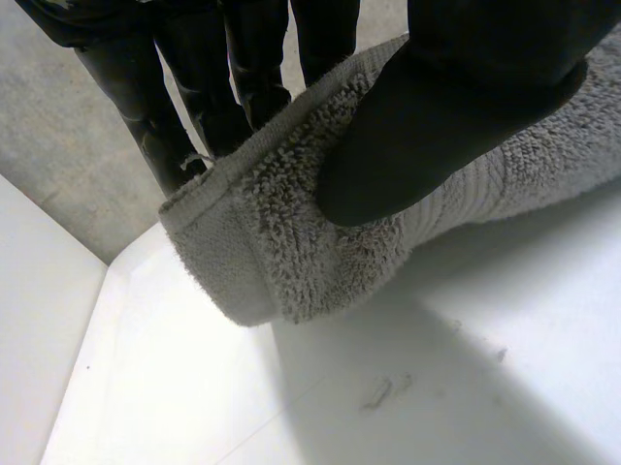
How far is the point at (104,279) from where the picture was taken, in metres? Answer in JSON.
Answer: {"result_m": 0.600}
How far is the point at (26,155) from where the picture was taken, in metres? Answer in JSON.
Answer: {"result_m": 0.576}
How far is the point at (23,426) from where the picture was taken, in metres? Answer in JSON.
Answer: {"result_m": 0.316}
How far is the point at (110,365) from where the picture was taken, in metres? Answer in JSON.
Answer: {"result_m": 0.359}
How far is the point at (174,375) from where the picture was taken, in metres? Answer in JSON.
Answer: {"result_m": 0.287}
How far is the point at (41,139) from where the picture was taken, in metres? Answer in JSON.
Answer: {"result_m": 0.575}
